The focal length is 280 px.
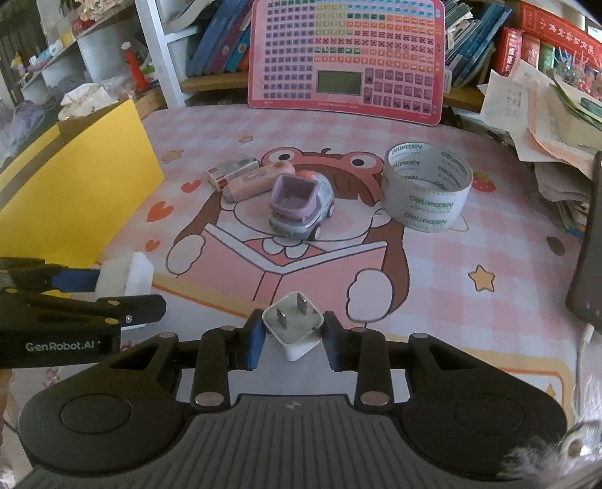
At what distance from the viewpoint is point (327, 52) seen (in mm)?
348

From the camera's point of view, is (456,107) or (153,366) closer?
(153,366)

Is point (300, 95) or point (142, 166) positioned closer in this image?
point (142, 166)

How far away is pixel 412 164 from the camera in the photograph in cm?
25.5

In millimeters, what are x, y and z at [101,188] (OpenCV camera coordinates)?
(-195, -64, 239)

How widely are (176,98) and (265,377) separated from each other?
582 millimetres

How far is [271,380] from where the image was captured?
0.530 feet

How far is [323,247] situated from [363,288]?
4.9 cm

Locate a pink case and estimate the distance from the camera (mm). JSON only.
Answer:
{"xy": [256, 181], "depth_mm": 267}

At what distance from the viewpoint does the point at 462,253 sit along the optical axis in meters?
0.20

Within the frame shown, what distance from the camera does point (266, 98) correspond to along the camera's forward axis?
0.42 meters

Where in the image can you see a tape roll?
[427,186]

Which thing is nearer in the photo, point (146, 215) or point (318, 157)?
point (146, 215)

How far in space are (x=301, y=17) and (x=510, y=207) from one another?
0.40 meters

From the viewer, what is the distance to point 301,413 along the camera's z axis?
0.05 meters

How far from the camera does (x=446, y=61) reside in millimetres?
340

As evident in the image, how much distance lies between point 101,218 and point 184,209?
9.5 cm

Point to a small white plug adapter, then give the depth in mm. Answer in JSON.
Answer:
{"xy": [294, 327], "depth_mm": 128}

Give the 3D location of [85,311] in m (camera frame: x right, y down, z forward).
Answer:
(-0.097, 0.029, 0.106)

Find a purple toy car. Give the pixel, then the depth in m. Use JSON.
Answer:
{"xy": [299, 207], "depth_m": 0.212}

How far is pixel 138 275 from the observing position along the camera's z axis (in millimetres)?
179

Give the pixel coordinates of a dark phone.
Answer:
(591, 248)

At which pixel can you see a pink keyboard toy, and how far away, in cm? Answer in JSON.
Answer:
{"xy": [346, 56], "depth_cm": 34.3}
